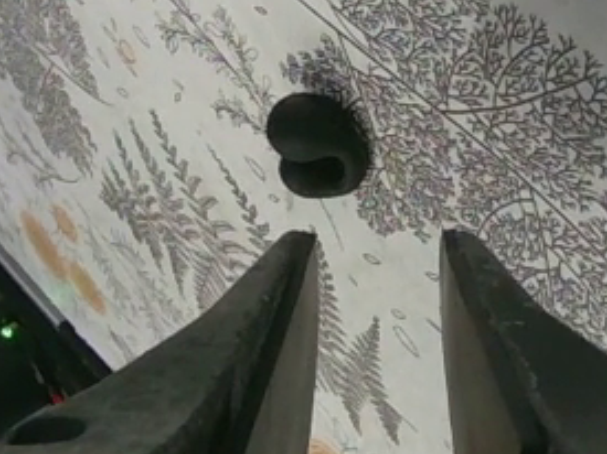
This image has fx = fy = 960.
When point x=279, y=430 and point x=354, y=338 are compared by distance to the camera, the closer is point x=279, y=430.
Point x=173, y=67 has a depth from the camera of 0.26 meters.
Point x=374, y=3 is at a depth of 0.18 meters.
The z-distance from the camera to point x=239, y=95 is 0.24 meters.
